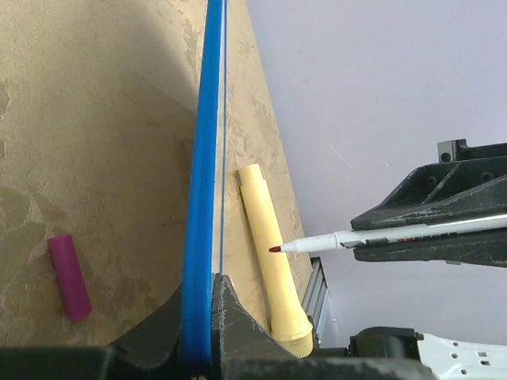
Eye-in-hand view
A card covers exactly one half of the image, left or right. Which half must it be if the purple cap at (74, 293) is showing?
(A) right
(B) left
A
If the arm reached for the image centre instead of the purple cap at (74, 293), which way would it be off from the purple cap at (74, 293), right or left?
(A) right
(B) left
A
